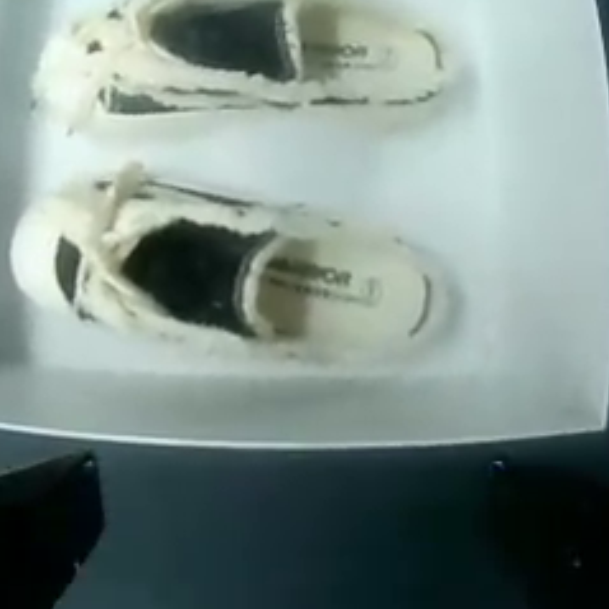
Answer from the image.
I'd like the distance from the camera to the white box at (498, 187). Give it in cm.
The camera is 34.3 cm from the white box at (498, 187).
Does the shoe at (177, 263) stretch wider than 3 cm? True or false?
true
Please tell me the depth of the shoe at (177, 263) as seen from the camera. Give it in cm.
Estimated at 27.6 cm.
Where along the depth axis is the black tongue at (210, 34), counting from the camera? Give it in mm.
Somewhere near 280 mm.
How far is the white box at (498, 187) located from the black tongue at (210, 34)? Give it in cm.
Around 21.0 cm, point to point.
